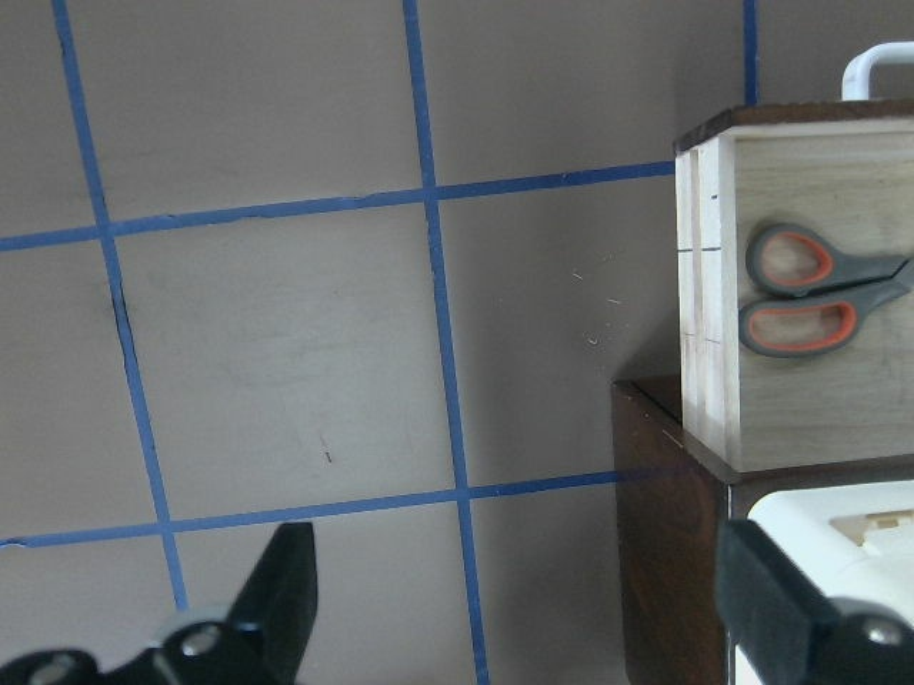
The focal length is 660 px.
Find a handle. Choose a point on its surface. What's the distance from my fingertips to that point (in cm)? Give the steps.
Where the fingertips would meet: pixel (511, 581), depth ≈ 16.0 cm
Handle: pixel (807, 327), depth ≈ 39.4 cm
Ahead = object depth − fingertip depth = 39.4 − 16.0 = 23.4 cm
Right of the fingertips ≈ 19.3 cm
Down from the fingertips ≈ -6.6 cm
Total distance = √(ahead² + right² + down²) = √(23.4² + 19.3² + (-6.6)²) = 31.0 cm
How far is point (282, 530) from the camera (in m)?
0.140
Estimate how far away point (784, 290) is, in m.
0.389
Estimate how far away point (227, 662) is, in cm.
9.6
